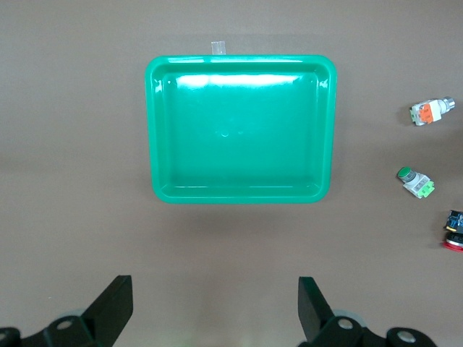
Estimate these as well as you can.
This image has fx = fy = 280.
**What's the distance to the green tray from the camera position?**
approx. 20.8 inches

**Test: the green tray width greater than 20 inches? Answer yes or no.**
no

